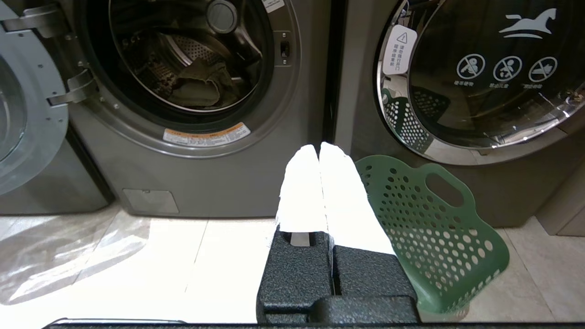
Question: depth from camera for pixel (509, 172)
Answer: 82.2 centimeters

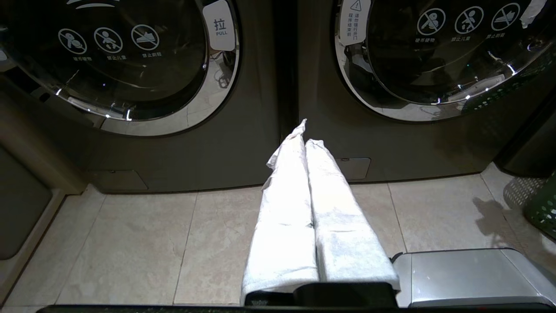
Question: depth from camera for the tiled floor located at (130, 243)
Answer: 91.3 centimeters

